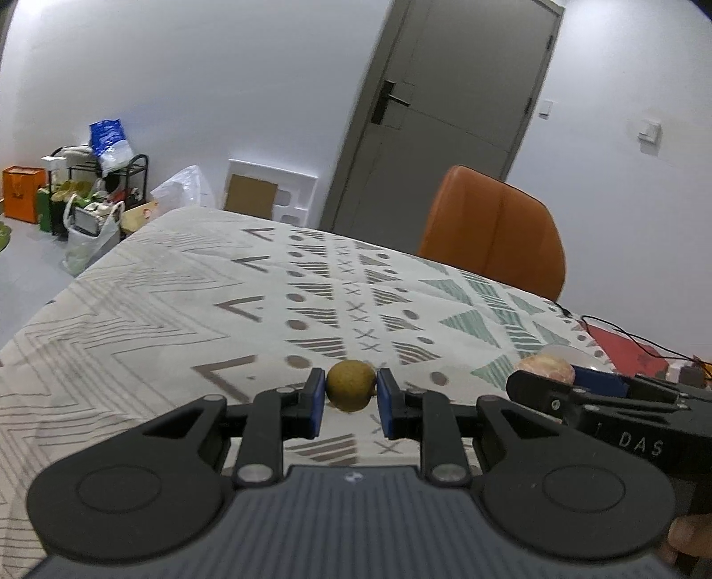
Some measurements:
1. Ranking the small brown fruit at (x=350, y=385) and point (x=124, y=313) by distance from the camera, which comes out farther?
Farther: point (x=124, y=313)
2. Now determine: point (x=218, y=414) or point (x=569, y=86), which is farther from the camera?
Probably point (x=569, y=86).
3. Given point (x=455, y=374) and point (x=574, y=127), return the one farther from the camera.
Point (x=574, y=127).
4. How far away from the viewer does point (x=323, y=18) sit (mm)?
That's 1143 mm.
5. distance camera point (x=235, y=329)
I need it in mm.
About 255 mm.
6. I'm wondering how far the small brown fruit at (x=350, y=385) is from point (x=569, y=86). I need it in mm.
About 1796 mm, straight-line.
7. I'm wondering how far point (x=323, y=18) is from point (x=235, y=329). I need it in mm.
Best guess: 1608 mm.
